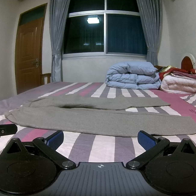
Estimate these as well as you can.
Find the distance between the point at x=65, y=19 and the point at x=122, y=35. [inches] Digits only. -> 43.9
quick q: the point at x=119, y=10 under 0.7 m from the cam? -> No
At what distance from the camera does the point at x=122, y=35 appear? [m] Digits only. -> 1.809
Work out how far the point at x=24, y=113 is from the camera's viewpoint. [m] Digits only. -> 0.450
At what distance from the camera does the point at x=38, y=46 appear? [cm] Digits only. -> 190.0
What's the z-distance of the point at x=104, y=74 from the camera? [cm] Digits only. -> 194.6
